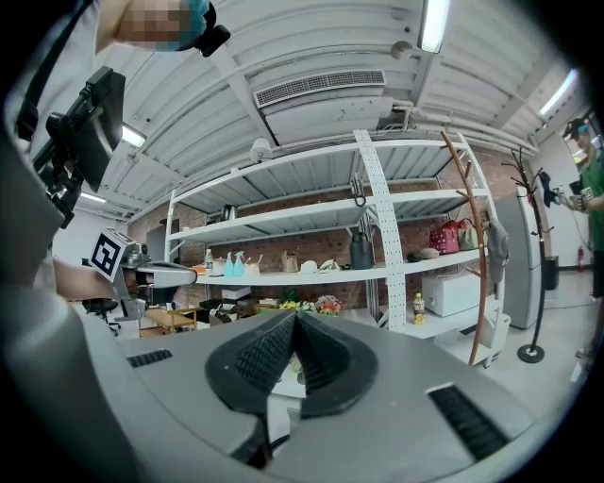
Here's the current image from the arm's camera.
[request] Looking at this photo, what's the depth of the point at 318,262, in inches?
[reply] Depth: 58.3 in.
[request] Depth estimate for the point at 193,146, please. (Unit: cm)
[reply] Looks like 168.0 cm.
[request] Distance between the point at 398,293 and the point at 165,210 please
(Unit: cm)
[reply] I'd say 388.1 cm.
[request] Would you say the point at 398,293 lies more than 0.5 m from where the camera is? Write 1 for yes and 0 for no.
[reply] 1
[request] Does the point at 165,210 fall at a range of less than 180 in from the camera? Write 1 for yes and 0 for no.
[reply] 1
